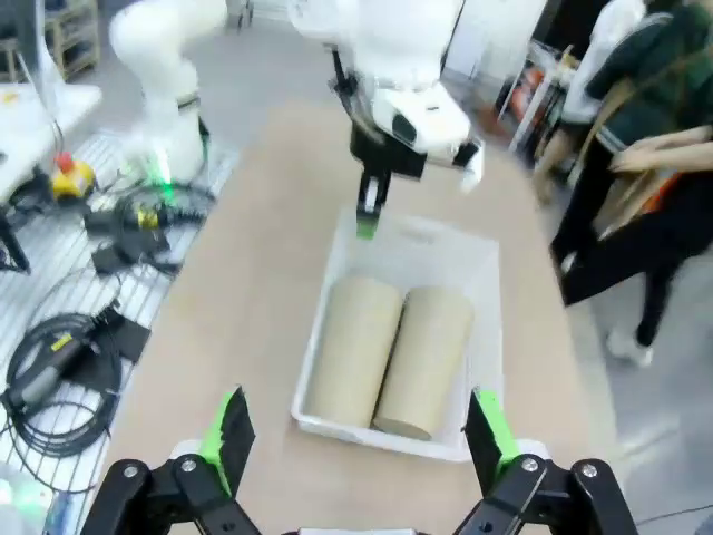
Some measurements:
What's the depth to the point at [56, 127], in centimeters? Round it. 74 centimeters
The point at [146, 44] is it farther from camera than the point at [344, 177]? no
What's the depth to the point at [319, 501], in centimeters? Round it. 37 centimeters
